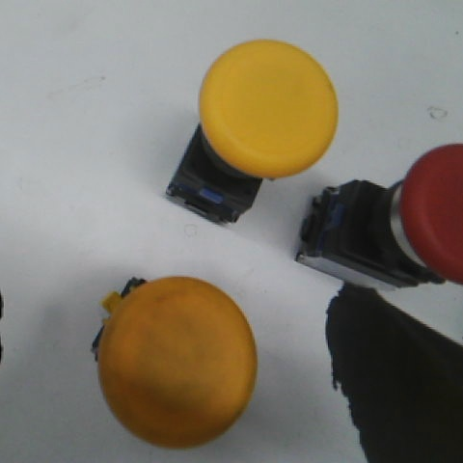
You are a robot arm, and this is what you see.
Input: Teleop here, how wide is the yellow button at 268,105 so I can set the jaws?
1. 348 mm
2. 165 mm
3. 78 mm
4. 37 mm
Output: 4. 37 mm
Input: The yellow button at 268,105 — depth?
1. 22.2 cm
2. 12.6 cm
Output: 2. 12.6 cm
